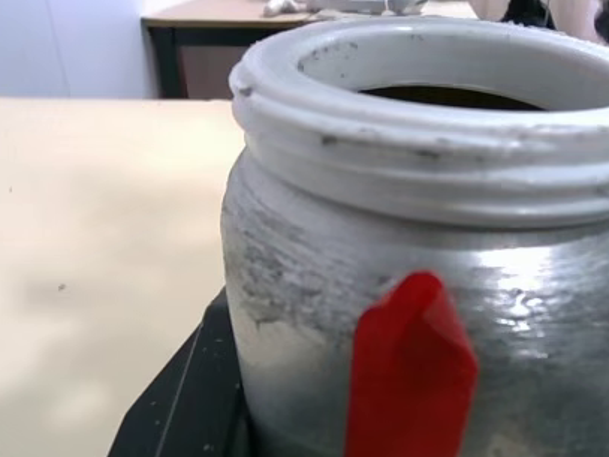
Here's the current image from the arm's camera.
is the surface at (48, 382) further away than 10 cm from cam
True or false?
True.
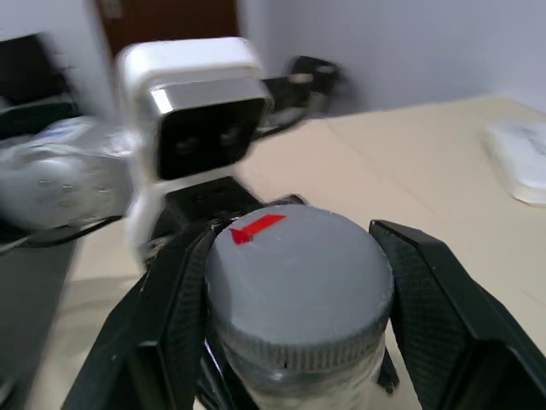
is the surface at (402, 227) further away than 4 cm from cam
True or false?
True.
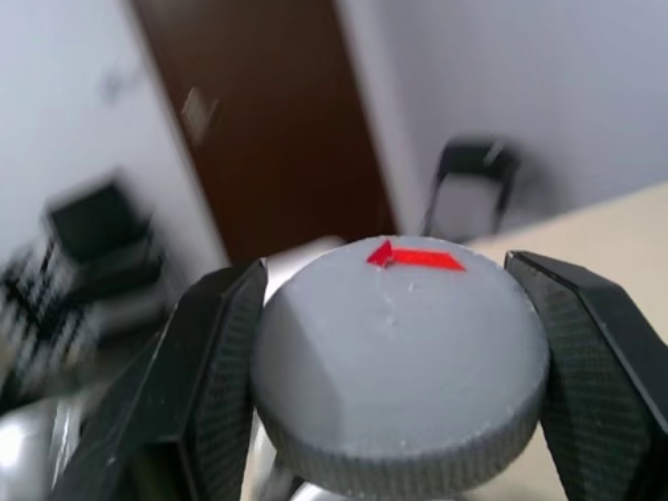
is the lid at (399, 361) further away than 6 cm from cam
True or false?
True.
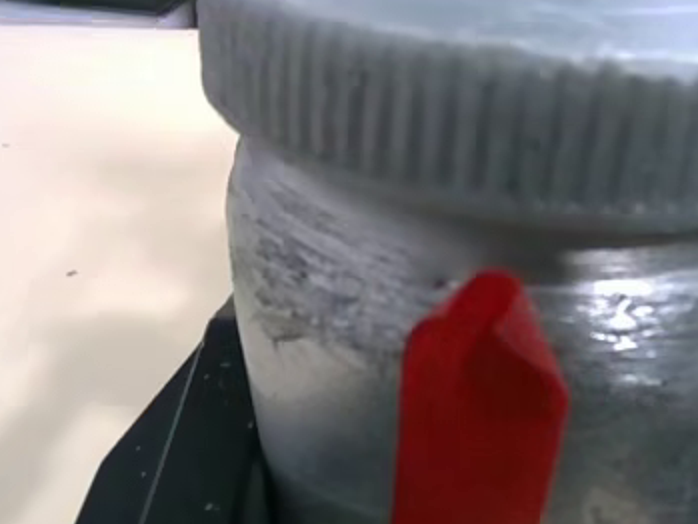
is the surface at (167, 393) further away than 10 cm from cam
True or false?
False.
